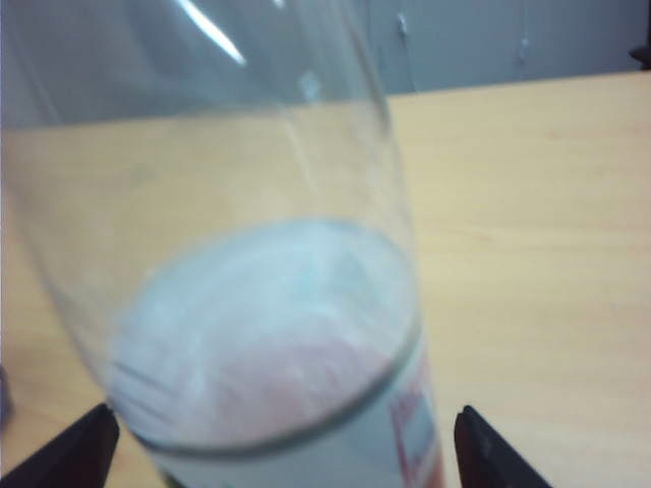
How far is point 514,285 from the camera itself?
27.8 cm

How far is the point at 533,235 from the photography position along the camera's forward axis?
1.041 feet

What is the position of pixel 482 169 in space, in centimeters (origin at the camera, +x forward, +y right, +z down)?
(41.5, 13.5, -6.6)

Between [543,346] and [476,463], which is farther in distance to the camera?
[543,346]

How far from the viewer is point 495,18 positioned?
157.7 centimetres

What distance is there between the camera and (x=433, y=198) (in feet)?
1.263

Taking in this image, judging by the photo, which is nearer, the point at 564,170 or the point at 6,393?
the point at 6,393

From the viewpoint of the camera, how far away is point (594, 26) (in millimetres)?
1503

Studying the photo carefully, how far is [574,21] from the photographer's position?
1.514 m

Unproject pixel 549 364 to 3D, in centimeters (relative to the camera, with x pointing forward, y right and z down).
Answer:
(22.5, 10.6, 5.9)

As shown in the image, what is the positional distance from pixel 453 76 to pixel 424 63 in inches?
4.57

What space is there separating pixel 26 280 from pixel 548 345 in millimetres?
398

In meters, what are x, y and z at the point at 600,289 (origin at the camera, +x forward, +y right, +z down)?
(0.262, 0.152, 0.026)

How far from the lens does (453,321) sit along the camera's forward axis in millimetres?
261

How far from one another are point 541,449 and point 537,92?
0.487m

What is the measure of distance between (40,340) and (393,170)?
0.308 m

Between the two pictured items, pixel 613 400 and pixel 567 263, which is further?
pixel 567 263

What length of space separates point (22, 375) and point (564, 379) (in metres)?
0.309

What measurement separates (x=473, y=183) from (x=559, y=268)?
132 millimetres

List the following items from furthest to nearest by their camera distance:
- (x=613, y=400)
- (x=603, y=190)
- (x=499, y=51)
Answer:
(x=499, y=51), (x=603, y=190), (x=613, y=400)

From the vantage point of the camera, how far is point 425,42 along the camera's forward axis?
168.1 centimetres

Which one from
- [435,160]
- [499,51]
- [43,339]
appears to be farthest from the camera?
[499,51]

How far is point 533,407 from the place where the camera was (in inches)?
8.17
